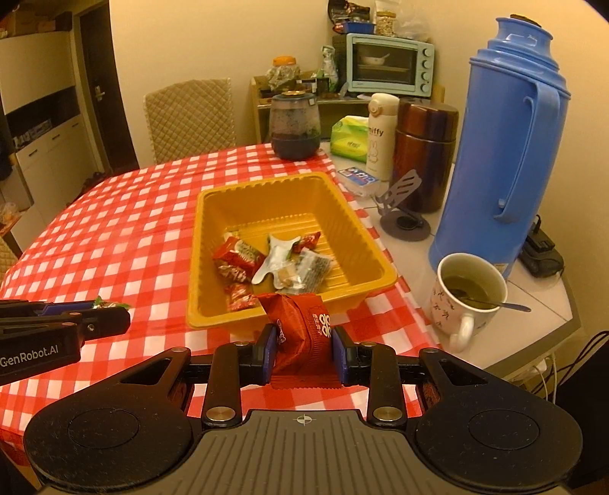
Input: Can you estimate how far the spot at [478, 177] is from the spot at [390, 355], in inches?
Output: ~10.8 inches
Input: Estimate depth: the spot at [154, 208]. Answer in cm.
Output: ~54.0 centimetres
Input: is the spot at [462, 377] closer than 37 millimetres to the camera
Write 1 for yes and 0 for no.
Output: 0
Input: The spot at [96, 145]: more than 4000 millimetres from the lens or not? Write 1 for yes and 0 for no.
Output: 0
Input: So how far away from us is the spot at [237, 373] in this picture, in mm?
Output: ~76 millimetres
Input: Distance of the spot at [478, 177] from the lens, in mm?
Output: ~265 millimetres
